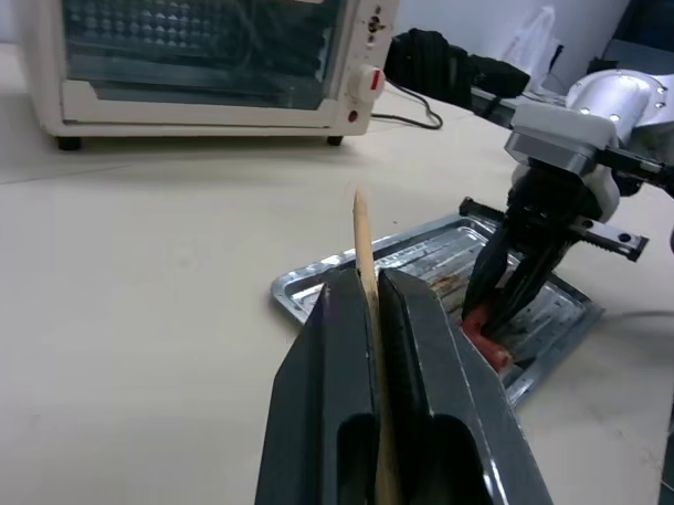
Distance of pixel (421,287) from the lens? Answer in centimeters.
8.2 cm, roughly.
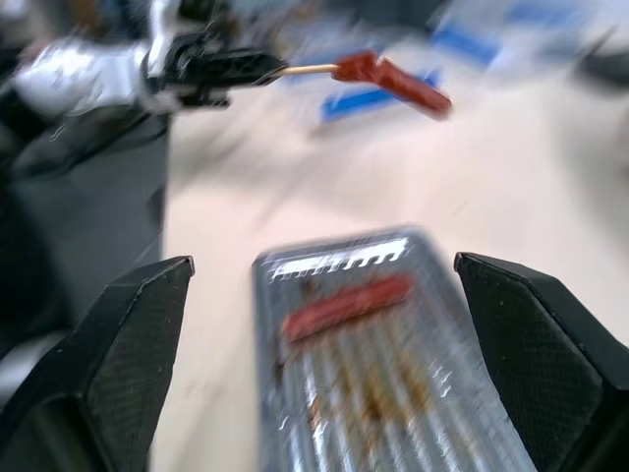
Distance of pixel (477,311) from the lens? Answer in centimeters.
9.1 cm, roughly.
